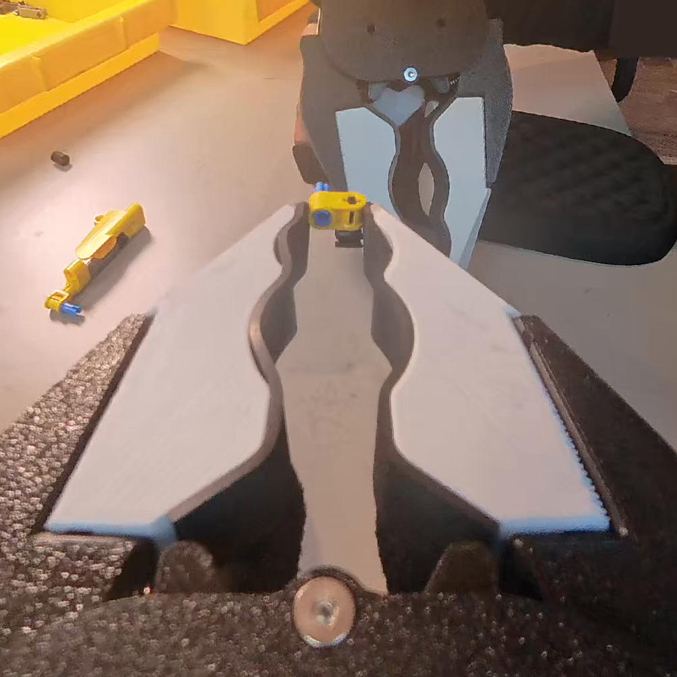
More than 390 millimetres between the camera and pixel (571, 238)? No.
what is distance of pixel (406, 665) to the camera
Reply in plain English. Seen from the camera, pixel (406, 665) lies at a depth of 53 millimetres.
Work out how far pixel (532, 23) is from the camera's viewpoint. Reply in plain English. Relative to the camera, pixel (532, 23) sits at a depth of 310 millimetres.
When you look at this photo, can you tell me which of the two, pixel (56, 296) or pixel (69, 222), is positioned farther away from the camera that took it? Reply in plain English. Of the pair pixel (56, 296) and pixel (69, 222), the one farther out is pixel (69, 222).
How far does pixel (144, 393) lie from the point of view of this shot? Reply in plain English. Along the camera's viewing axis, pixel (144, 393) is 82 millimetres out.
How far does pixel (427, 402) lie from the point of view of this shot? Reply in plain English. In this image, the depth of pixel (427, 402) is roughly 81 millimetres.
Tell me the distance between pixel (69, 222) and pixel (427, 402). Reply in plain English. The estimated distance from pixel (427, 402) to pixel (69, 222) is 282 millimetres.
